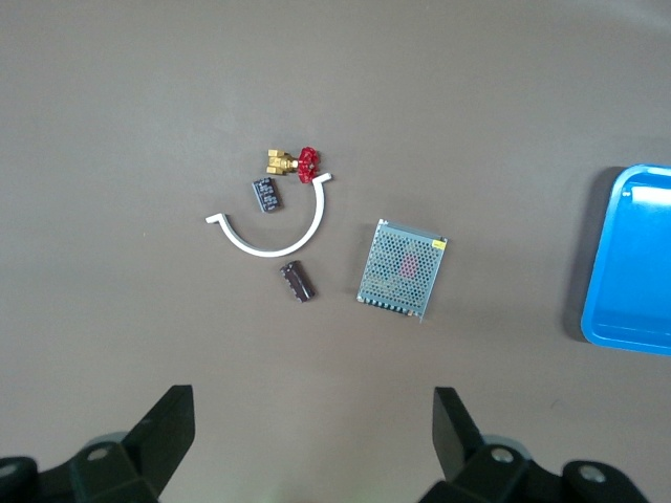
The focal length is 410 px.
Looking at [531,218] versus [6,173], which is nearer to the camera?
[531,218]

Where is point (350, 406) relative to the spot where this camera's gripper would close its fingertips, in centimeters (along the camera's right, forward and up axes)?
(3.0, 49.8, -18.3)

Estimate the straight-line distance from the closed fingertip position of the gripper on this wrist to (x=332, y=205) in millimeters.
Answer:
472

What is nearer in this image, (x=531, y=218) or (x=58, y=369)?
(x=531, y=218)

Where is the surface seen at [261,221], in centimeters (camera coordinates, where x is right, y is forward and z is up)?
(-11.9, 62.7, 5.3)

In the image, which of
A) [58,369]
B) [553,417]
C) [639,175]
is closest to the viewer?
[639,175]

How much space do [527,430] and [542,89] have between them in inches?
20.55

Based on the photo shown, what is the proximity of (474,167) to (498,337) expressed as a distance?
0.265 m

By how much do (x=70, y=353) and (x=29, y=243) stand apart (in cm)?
19.4

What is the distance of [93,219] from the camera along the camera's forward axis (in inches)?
25.39

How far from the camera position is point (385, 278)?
0.597m

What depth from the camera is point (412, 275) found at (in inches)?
23.18

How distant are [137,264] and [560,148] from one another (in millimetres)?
668

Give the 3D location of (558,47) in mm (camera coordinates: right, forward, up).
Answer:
(306, 561, 291)

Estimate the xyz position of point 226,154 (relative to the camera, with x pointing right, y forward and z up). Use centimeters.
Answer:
(-17.0, 61.5, 15.4)

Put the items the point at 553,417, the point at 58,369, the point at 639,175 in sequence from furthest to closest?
the point at 58,369, the point at 553,417, the point at 639,175

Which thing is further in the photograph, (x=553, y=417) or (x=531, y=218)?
(x=553, y=417)

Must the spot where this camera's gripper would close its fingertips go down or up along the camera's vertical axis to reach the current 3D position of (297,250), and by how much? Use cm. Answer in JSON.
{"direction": "up", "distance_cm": 7.0}

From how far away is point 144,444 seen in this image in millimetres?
115

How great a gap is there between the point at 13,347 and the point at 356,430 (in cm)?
60.1

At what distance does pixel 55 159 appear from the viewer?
0.634 meters

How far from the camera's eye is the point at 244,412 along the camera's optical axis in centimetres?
67.7

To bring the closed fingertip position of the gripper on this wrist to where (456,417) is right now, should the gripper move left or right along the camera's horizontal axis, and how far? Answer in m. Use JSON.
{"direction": "right", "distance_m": 0.047}

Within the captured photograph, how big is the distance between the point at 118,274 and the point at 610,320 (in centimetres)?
77.4

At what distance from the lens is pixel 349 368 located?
653mm

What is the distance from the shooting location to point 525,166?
0.588m

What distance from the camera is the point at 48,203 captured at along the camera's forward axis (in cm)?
64.6
